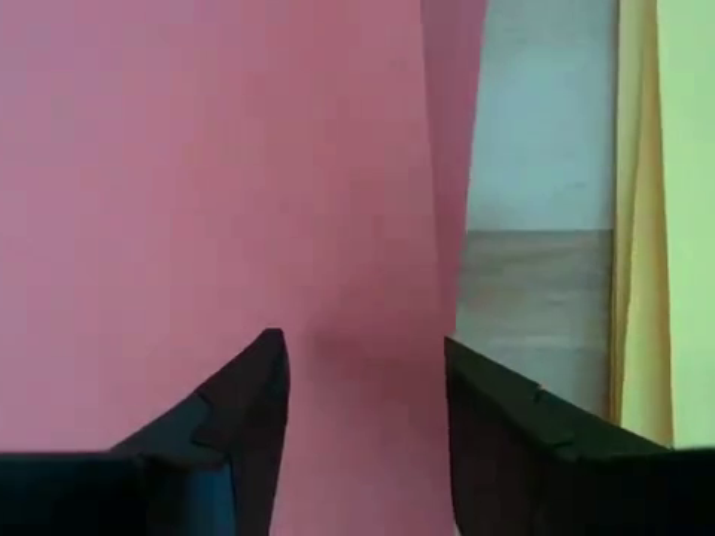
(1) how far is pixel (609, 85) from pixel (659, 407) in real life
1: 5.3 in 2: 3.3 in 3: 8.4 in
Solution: 2: 3.3 in
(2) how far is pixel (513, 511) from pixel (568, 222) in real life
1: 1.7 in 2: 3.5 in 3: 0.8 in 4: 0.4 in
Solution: 2: 3.5 in
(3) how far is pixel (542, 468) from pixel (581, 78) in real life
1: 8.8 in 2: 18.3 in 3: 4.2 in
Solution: 3: 4.2 in
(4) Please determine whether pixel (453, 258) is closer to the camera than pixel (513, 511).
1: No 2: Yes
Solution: 1: No
